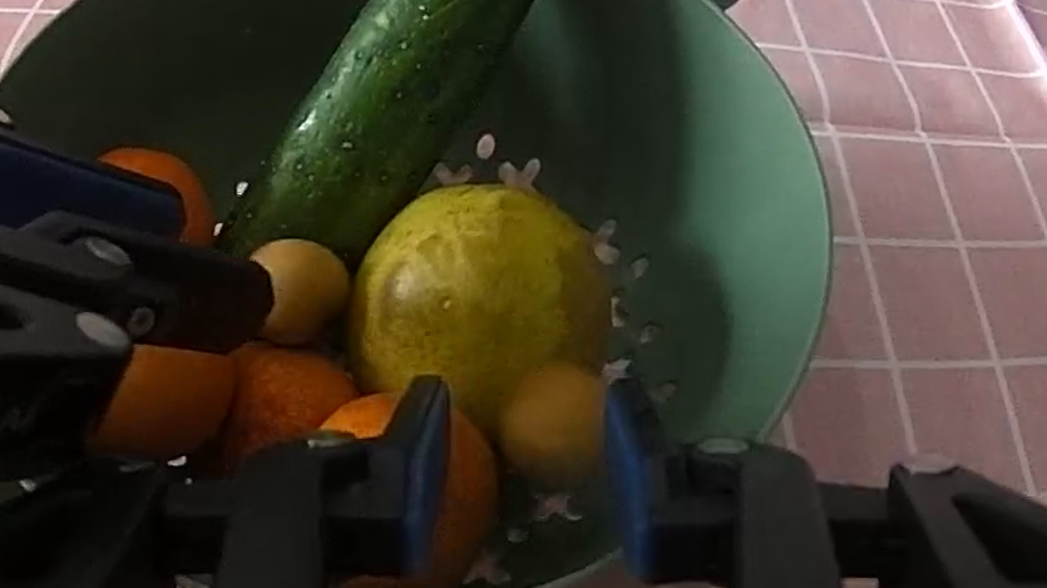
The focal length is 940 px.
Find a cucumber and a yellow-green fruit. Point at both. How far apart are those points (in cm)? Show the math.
Cucumber: at (403, 83), depth ≈ 22.4 cm
Yellow-green fruit: at (479, 286), depth ≈ 19.9 cm
Difference across the image ≈ 5.0 cm
Depth difference = 22.4 - 19.9 = 2.5 cm
Distance = √(difference across the image² + depth difference²) = √(5.0² + 2.5²) = 5.6 cm
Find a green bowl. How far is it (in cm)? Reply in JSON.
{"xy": [640, 110], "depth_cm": 26.2}
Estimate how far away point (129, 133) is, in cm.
23.7
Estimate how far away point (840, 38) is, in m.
0.365
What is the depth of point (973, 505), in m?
0.079
